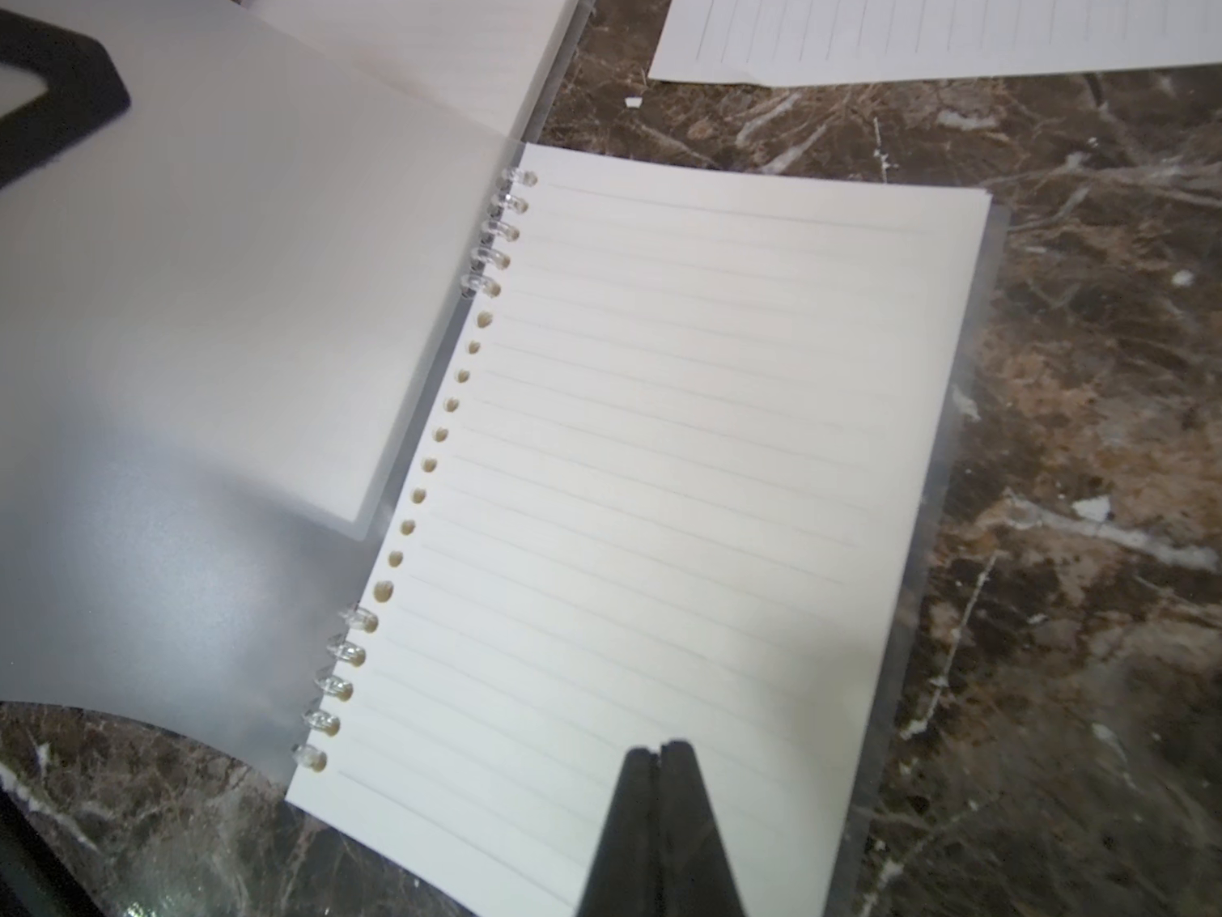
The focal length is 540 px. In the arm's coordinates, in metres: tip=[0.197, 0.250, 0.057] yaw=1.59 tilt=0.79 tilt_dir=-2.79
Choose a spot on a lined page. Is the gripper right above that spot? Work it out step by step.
Lined page: at (654, 522)
Going straight down, the gripper lands at: (717, 731)
Error right in the image ≈ -0.016 m
Error up in the image ≈ 0.049 m
Image right, in the arm's axes = (cos(yaw), sin(yaw)) = (cos(1.59), sin(1.59)) = (-0.019, 1.000)
Image up, in the arm's axes = (-sin(yaw), cos(yaw)) = (-1.000, -0.019)
Move = error right × image right + error up × image up = -0.016 × (-0.019, 1.000) + 0.049 × (-1.000, -0.019) = (-0.049, -0.017) m
Goal = tip + move = (0.197, 0.250) + (-0.049, -0.017) = (0.148, 0.233) m
Length of the move = √((-0.049)² + (-0.017)²) = 0.052 m
Lined up (within 0.02 m)? 0.052 ≥ 0.02, so no
